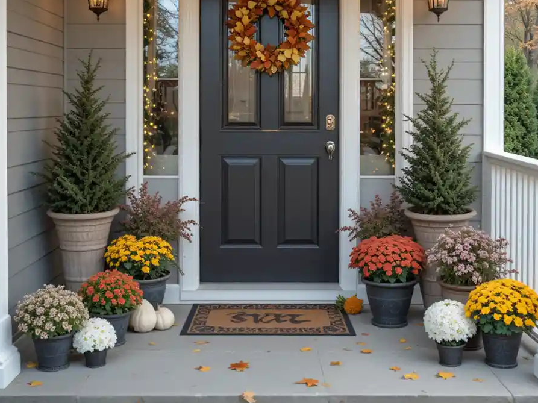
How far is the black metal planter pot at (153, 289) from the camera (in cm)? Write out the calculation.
Edge pixels: (156, 278), (156, 309)
Actual size ≈ 17.9 cm
Size in the image = 309 - 278 = 31 px
Focal length ≈ 680 px
Depth = focal length * actual size / size in the image = 680 * 17.9 / 31 = 392.6 cm
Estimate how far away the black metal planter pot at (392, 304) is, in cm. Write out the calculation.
Edge pixels: (363, 282), (416, 282)
Actual size ≈ 29.1 cm
Size in the image = 416 - 363 = 53 px
Depth = focal length * actual size / size in the image = 680 * 29.1 / 53 = 373.4 cm
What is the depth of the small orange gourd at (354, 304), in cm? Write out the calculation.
Edge pixels: (353, 295), (353, 315)
Actual size ≈ 11.7 cm
Size in the image = 315 - 295 = 20 px
Depth = focal length * actual size / size in the image = 680 * 11.7 / 20 = 397.8 cm
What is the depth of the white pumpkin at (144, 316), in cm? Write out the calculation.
Edge pixels: (144, 298), (144, 333)
Actual size ≈ 18.5 cm
Size in the image = 333 - 298 = 35 px
Depth = focal length * actual size / size in the image = 680 * 18.5 / 35 = 359.4 cm
